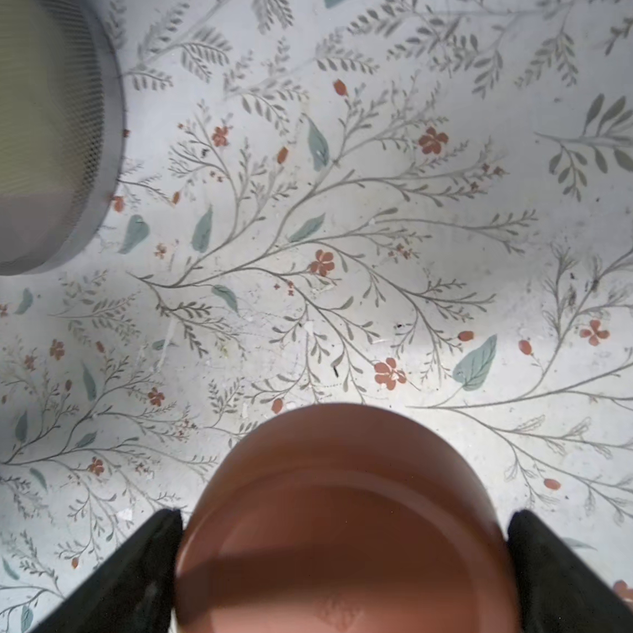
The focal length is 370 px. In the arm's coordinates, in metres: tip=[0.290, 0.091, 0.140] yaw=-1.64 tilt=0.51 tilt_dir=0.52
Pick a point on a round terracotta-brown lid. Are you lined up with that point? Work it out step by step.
Round terracotta-brown lid: pixel (346, 547)
Spot straight below the gripper: (351, 533)
Error right in the image ≈ 0.005 m
Error up in the image ≈ 0.007 m (as if seen from straight overhead; perspective puts the point's pixel below the landing spot)
Image right, in the arm's axes = (cos(yaw), sin(yaw)) = (cos(-1.64), sin(-1.64)) = (-0.069, -0.998)
Image up, in the arm's axes = (-sin(yaw), cos(yaw)) = (0.998, -0.069)
Move = error right · image right + error up · image up = 0.005 · (-0.069, -0.998) + 0.007 · (0.998, -0.069) = (0.007, -0.005) m
Goal = tip + move = (0.290, 0.091) + (0.007, -0.005) = (0.297, 0.086) m
Distance to move = √(0.007² + (-0.005)²) = 0.009 m
Lined up (within 0.02 m)? 0.009 < 0.02, so yes
